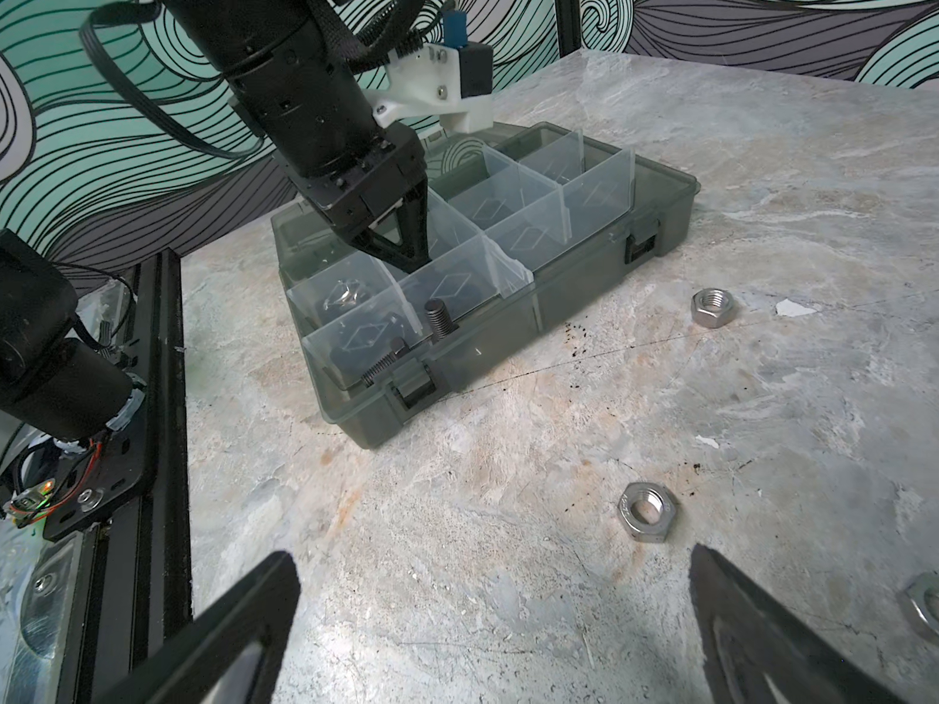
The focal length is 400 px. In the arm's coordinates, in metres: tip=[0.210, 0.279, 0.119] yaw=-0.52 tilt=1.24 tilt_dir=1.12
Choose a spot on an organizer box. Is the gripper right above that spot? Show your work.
Organizer box: at (580, 286)
Going straight down, the gripper lands at: (538, 654)
Error right in the image ≈ 0.052 m
Error up in the image ≈ 0.195 m
Image right, in the arm's axes = (cos(yaw), sin(yaw)) = (cos(-0.52), sin(-0.52)) = (0.868, -0.497)
Image up, in the arm's axes = (-sin(yaw), cos(yaw)) = (0.497, 0.868)
Move = error right × image right + error up × image up = 0.052 × (0.868, -0.497) + 0.195 × (0.497, 0.868) = (0.142, 0.143) m
Target = tip + move = (0.210, 0.279) + (0.142, 0.143) = (0.352, 0.422) m
Distance to move = √(0.142² + 0.143²) = 0.202 m
Lined up (within 0.02 m)? 0.202 ≥ 0.02, so no
